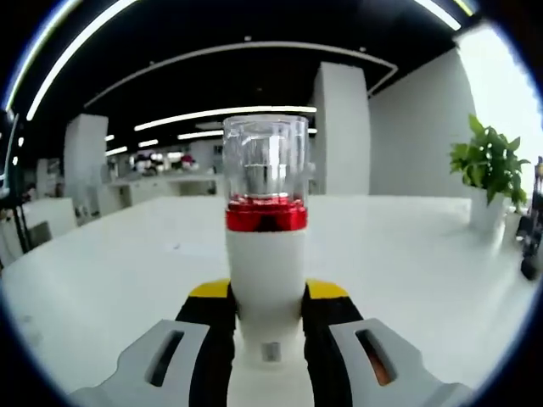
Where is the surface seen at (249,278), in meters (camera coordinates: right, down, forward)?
(-0.009, 0.035, 0.078)

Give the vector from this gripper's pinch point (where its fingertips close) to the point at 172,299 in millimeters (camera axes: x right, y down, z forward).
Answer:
(-126, 59, 40)

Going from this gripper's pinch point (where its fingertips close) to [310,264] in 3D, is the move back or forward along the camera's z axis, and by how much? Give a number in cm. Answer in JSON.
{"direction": "forward", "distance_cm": 13.7}

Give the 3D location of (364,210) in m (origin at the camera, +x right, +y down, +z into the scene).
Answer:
(0.341, 0.029, 0.589)

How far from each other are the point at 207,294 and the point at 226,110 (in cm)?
497.7

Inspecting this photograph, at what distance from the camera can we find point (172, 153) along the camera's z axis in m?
4.775

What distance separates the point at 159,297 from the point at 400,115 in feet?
11.256

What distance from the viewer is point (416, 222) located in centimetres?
42.7

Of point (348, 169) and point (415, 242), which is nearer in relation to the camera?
point (415, 242)

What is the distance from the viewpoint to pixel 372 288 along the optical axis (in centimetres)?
18.6

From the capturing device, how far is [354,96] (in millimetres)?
2138

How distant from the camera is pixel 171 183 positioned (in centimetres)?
238.2

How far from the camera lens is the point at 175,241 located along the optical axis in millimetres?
334

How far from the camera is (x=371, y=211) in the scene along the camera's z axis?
0.580 meters

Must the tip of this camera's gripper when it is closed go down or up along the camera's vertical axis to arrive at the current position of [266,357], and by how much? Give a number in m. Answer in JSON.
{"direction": "down", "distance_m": 0.040}

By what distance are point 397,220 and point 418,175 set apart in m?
2.315

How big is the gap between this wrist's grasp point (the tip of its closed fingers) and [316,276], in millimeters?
123

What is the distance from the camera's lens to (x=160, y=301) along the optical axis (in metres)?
0.160

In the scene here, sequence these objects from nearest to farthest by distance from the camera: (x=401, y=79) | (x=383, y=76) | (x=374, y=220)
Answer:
(x=374, y=220) → (x=401, y=79) → (x=383, y=76)

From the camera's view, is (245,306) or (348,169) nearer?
(245,306)

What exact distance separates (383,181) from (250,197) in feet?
11.855

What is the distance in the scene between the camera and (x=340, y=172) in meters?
2.384

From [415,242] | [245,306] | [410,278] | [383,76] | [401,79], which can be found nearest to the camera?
[245,306]

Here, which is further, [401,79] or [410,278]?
[401,79]

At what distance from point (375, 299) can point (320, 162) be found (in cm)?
264.3

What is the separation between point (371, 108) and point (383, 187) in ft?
5.912

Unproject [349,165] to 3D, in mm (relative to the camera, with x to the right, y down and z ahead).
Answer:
(1124, -526, 2354)
